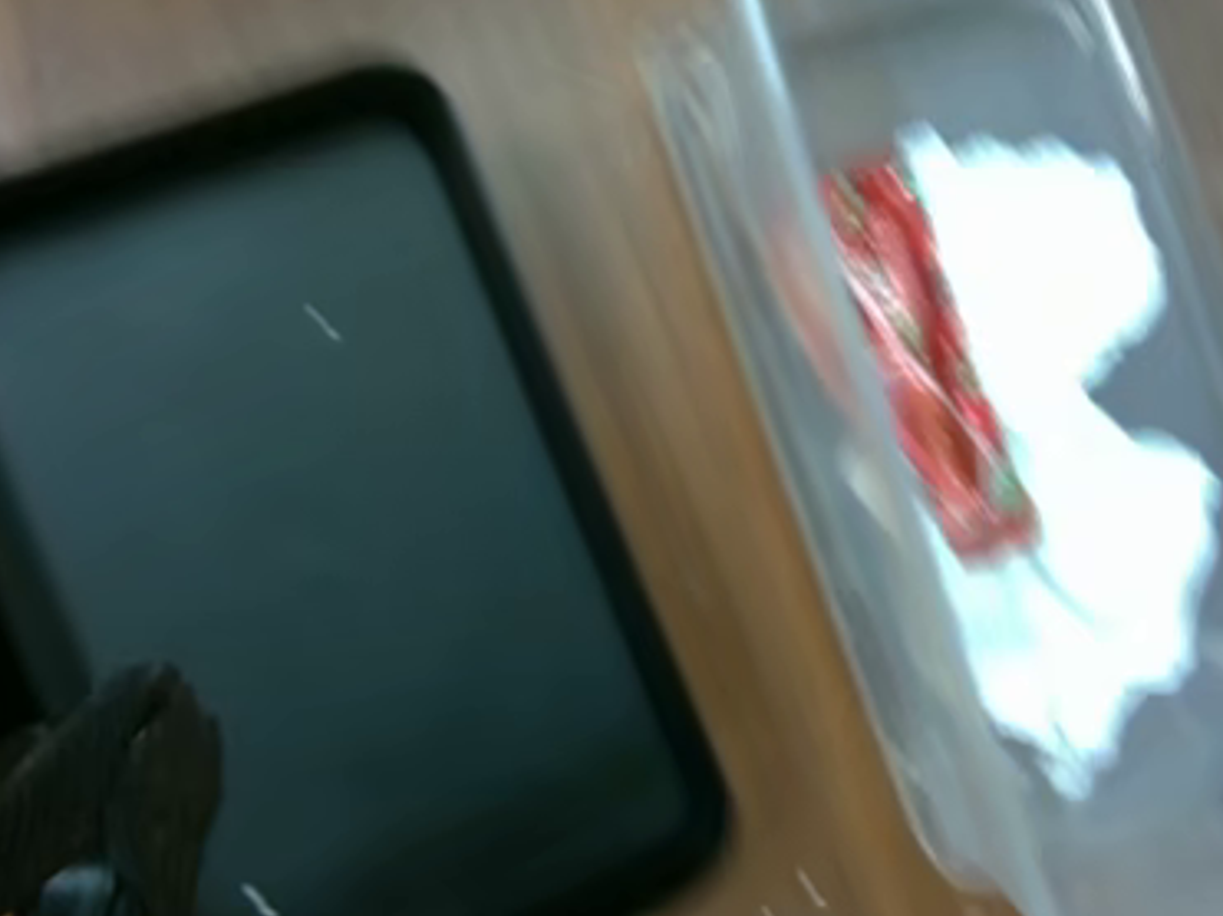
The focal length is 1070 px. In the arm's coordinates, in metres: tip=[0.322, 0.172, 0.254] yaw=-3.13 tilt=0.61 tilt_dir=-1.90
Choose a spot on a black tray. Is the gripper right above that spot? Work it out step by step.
Black tray: pixel (192, 416)
Going straight down, the gripper lands at: (541, 528)
Gap right in the picture ~ -0.110 m
Gap up in the picture ~ 0.034 m
Picture right, in the arm's axes = (cos(yaw), sin(yaw)) = (cos(-3.13), sin(-3.13)) = (-1.000, -0.012)
Picture up, in the arm's axes = (-sin(yaw), cos(yaw)) = (0.012, -1.000)
Move = gap right * picture right + gap up * picture up = -0.110 * (-1.000, -0.012) + 0.034 * (0.012, -1.000) = (0.110, -0.033) m
Target = tip + move = (0.322, 0.172) + (0.110, -0.033) = (0.432, 0.139) m
Length of the move = sqrt(0.110**2 + (-0.033)**2) = 0.115 m
Lined up (within 0.02 m)? 0.115 >= 0.02, so no
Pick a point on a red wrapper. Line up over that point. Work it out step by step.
Red wrapper: pixel (947, 423)
Going straight down, the gripper lands at: (541, 528)
Gap right in the picture ~ 0.126 m
Gap up in the picture ~ 0.036 m
Picture right, in the arm's axes = (cos(yaw), sin(yaw)) = (cos(-3.13), sin(-3.13)) = (-1.000, -0.012)
Picture up, in the arm's axes = (-sin(yaw), cos(yaw)) = (0.012, -1.000)
Move = gap right * picture right + gap up * picture up = 0.126 * (-1.000, -0.012) + 0.036 * (0.012, -1.000) = (-0.126, -0.038) m
Target = tip + move = (0.322, 0.172) + (-0.126, -0.038) = (0.196, 0.134) m
Length of the move = sqrt((-0.126)**2 + (-0.038)**2) = 0.132 m
Lined up already (within 0.02 m)? 0.132 >= 0.02, so no
